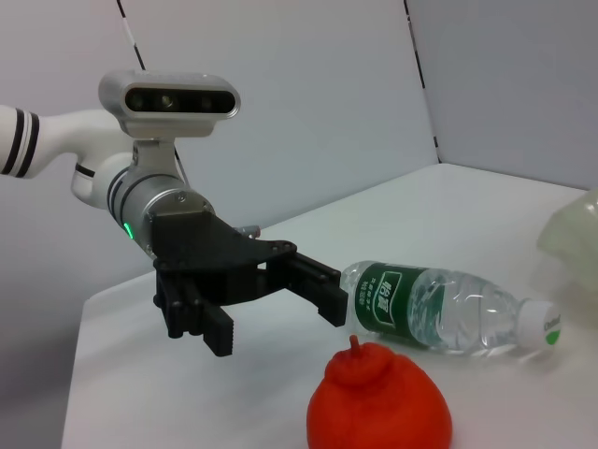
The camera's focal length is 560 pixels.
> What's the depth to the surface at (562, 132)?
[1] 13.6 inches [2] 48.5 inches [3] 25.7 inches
3
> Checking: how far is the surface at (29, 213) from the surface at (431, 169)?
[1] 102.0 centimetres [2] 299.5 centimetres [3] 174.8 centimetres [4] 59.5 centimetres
4
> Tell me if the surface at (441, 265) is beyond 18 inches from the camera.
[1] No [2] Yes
2
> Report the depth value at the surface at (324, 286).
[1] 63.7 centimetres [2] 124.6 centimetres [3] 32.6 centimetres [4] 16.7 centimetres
3
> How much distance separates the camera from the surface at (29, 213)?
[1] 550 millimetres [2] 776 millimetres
2
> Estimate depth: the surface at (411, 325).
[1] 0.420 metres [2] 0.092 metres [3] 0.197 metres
1
